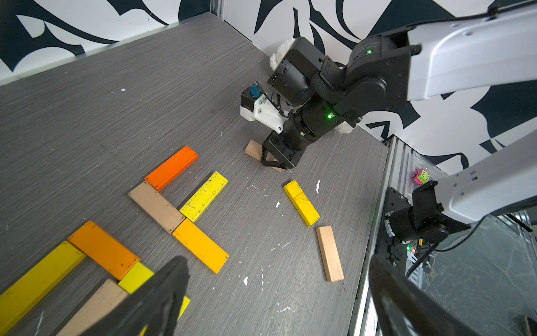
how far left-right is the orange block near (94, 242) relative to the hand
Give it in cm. left 24 centimeters
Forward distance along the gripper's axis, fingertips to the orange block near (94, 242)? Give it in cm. approximately 12 centimeters
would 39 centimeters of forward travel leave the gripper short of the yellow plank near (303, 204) no
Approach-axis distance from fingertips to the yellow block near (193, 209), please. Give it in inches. approximately 7 inches
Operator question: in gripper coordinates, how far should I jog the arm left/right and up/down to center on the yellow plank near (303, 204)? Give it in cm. right 6 centimeters; down 16 centimeters
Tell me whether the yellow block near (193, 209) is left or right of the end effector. left
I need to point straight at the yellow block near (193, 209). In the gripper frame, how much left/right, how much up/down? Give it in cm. left 14 centimeters; down 12 centimeters
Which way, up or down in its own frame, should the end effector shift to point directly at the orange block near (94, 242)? down
